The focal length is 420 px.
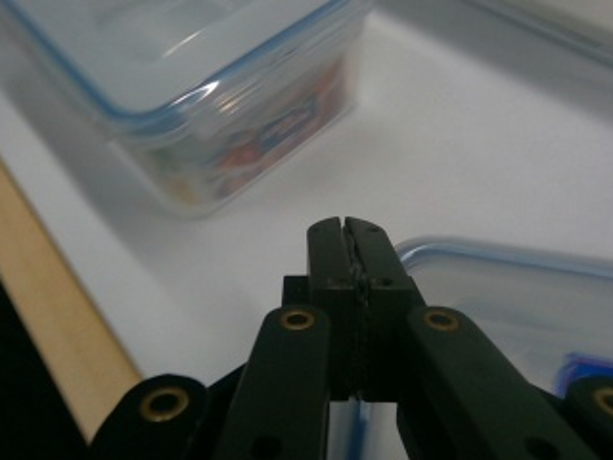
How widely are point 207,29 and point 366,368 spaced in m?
0.255

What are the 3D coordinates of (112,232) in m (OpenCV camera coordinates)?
(-0.091, 0.001, 0.194)

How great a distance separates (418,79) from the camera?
0.748 ft

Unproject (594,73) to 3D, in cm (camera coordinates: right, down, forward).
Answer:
(15.3, -8.3, 21.8)

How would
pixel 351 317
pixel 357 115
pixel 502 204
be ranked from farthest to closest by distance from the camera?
1. pixel 357 115
2. pixel 502 204
3. pixel 351 317

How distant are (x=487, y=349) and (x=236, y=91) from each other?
133 millimetres

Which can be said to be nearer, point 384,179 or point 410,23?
point 384,179

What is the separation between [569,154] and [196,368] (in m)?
0.192

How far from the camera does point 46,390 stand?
8.72 inches

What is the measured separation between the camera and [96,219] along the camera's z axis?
198 millimetres

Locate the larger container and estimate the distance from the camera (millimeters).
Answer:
[219, 94], 160 millimeters

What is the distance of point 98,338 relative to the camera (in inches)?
6.73

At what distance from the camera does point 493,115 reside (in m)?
0.210

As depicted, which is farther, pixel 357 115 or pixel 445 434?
pixel 357 115

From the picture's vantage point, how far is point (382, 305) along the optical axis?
0.078 meters

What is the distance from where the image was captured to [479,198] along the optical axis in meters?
0.187

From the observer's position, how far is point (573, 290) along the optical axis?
154 mm

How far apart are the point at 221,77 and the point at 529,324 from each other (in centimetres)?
15.1
